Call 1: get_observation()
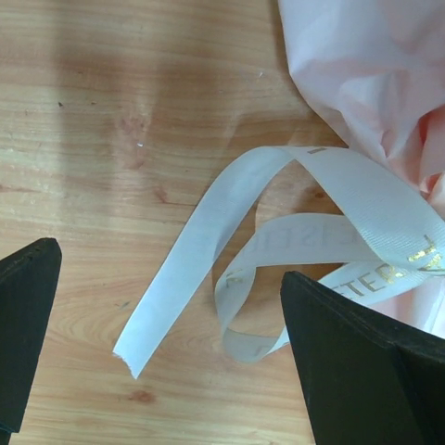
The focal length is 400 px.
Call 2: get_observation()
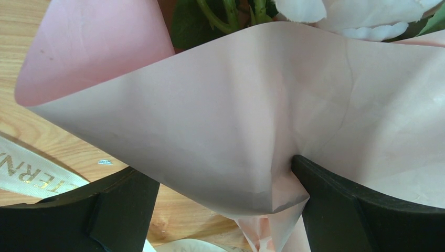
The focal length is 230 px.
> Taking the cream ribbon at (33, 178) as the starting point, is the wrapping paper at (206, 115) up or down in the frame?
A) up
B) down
A
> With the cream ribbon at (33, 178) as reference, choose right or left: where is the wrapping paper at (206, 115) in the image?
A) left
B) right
B
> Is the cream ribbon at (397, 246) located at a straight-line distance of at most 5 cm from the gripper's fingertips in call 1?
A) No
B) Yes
A
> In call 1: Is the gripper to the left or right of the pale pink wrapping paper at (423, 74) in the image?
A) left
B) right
A
